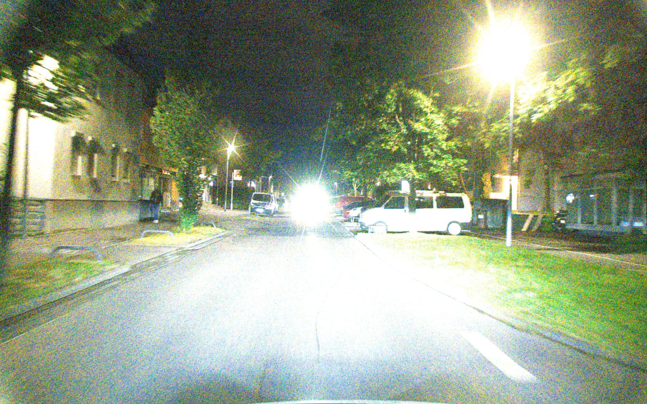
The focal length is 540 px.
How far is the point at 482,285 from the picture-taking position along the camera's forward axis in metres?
9.44

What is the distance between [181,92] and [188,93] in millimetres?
283

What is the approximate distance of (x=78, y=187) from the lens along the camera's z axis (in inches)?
788

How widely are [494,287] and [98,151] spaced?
17.7 meters

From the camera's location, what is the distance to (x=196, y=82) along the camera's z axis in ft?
68.6

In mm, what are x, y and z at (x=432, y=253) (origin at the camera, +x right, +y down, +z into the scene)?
(2856, 1436, 14966)

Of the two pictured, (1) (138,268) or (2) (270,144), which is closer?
(1) (138,268)

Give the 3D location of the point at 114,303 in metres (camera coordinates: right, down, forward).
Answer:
(-3.11, 1.45, 7.91)

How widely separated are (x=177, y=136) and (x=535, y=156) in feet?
90.5

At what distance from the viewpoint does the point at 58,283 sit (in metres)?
8.56

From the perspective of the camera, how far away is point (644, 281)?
29.4ft

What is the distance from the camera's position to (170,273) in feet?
36.6

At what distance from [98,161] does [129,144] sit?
3.73 meters

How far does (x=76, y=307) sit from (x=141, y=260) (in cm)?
543

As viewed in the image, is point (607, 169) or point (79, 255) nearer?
point (79, 255)

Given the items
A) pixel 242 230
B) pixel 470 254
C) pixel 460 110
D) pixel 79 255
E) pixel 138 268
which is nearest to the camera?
pixel 138 268

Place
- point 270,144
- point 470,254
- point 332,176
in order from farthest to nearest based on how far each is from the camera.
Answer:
point 332,176
point 270,144
point 470,254

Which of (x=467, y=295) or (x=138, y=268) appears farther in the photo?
(x=138, y=268)

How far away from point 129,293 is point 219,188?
2512 inches

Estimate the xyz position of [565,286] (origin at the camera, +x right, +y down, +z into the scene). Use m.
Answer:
(3.86, 1.36, 8.89)

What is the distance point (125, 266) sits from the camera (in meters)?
11.4

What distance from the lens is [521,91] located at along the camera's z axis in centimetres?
1887

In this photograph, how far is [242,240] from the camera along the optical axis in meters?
20.0
